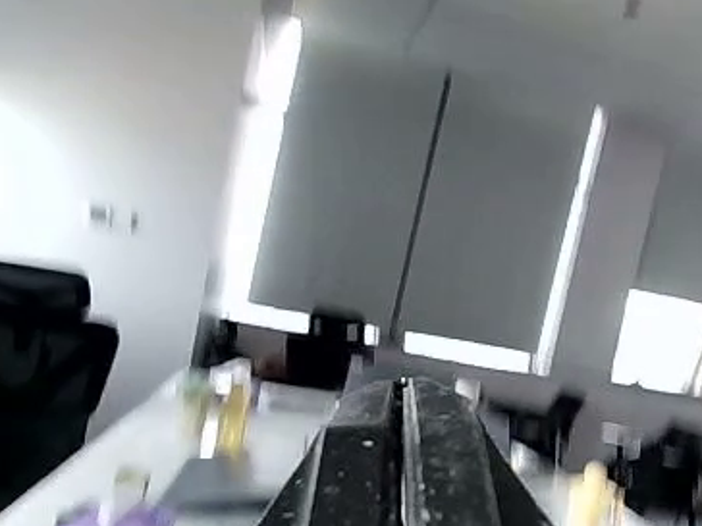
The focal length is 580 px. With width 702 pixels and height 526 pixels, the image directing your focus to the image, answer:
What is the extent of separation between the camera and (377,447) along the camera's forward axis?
0.223ft

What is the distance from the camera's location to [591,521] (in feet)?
2.736

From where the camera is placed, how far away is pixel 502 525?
5.8 centimetres

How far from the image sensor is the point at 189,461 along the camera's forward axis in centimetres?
111.5

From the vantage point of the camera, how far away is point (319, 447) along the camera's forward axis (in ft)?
0.228
